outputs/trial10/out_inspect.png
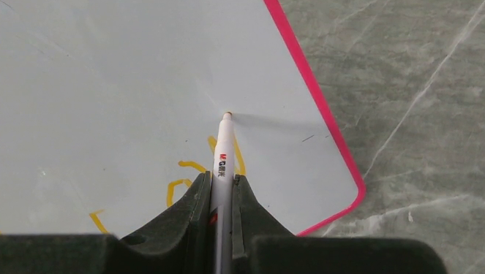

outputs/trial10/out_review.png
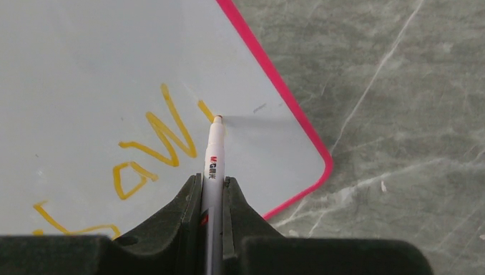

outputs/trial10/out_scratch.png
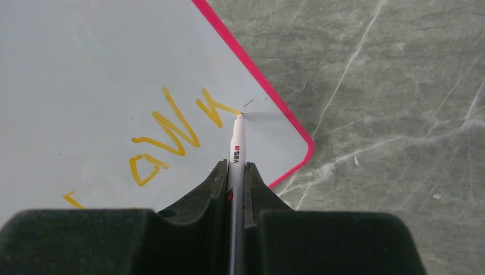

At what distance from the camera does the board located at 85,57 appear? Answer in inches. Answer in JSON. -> {"estimate_in": 5.2}
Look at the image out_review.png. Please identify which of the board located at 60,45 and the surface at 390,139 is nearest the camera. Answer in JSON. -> {"estimate": "board located at 60,45"}
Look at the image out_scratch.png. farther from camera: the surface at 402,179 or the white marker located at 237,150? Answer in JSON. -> {"estimate": "surface at 402,179"}
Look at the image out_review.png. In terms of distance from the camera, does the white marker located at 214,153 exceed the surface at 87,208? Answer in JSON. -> {"estimate": false}
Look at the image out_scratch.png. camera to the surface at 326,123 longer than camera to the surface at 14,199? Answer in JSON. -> {"estimate": true}
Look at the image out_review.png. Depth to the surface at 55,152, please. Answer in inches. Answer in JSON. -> {"estimate_in": 7.0}
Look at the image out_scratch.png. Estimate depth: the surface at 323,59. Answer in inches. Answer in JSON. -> {"estimate_in": 10.5}
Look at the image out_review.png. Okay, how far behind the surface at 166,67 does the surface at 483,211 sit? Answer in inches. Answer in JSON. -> {"estimate_in": 3.4}
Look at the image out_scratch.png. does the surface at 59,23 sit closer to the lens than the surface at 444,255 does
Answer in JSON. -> {"estimate": true}
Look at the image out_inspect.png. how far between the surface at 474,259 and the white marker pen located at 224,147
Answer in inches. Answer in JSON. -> {"estimate_in": 9.7}
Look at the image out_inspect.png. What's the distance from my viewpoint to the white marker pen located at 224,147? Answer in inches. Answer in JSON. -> {"estimate_in": 6.1}
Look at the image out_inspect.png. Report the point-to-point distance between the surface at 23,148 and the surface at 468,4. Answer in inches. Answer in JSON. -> {"estimate_in": 14.7}
